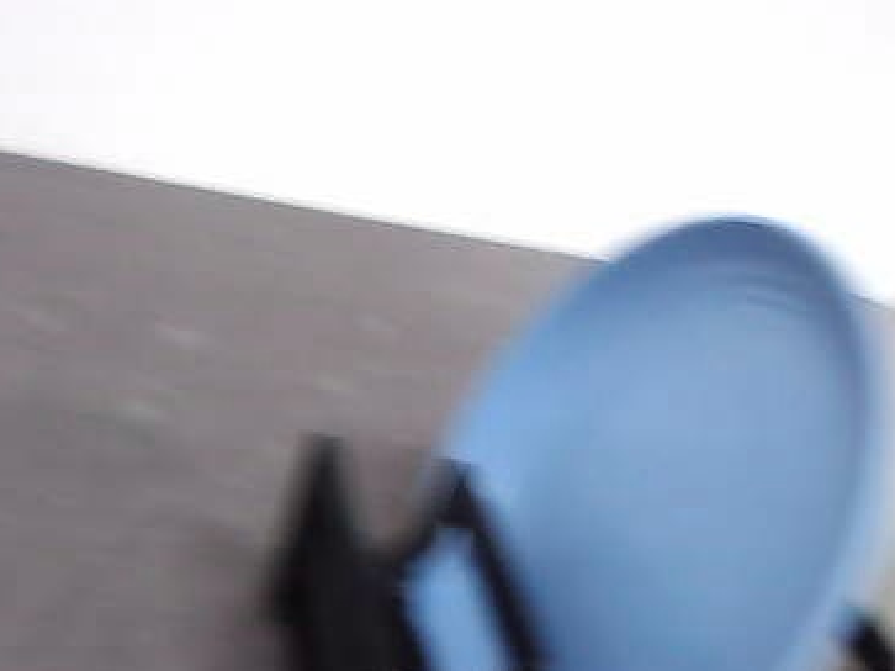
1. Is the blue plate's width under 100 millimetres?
no
